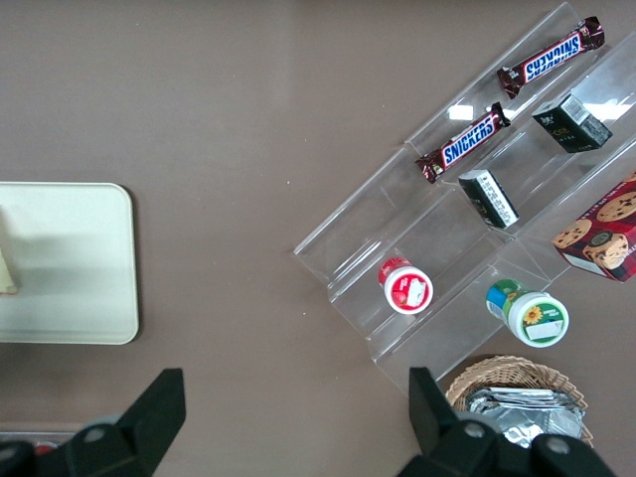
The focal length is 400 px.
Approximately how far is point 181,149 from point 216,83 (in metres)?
0.110

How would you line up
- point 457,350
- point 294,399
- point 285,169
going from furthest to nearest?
point 294,399 > point 285,169 > point 457,350

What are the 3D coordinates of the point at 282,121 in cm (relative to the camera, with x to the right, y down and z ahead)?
(-6.1, -16.9, 58.5)

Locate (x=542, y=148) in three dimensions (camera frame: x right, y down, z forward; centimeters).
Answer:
(31.8, -12.7, 57.9)

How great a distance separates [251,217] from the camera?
607mm

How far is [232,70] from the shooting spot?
0.576 meters

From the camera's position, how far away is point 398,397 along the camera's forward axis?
25.33 inches

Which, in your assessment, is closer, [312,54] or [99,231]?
[312,54]

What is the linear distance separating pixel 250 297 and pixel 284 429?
0.760 ft

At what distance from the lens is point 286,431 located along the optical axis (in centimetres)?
65.7

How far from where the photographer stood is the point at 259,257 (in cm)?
61.5

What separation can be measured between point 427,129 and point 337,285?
268mm

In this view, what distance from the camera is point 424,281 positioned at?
405mm

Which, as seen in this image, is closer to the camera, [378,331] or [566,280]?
[378,331]

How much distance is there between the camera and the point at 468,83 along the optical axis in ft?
1.871

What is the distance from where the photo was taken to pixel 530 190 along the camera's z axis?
58.2cm

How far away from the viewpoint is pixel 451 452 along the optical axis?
0.300ft

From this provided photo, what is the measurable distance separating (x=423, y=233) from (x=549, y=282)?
178 millimetres

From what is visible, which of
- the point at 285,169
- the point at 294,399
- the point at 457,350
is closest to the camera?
the point at 457,350

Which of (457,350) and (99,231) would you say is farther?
(99,231)

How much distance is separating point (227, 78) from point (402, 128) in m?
0.268

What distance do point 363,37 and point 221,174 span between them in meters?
0.287

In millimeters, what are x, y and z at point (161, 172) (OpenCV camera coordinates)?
(-247, -96, 601)
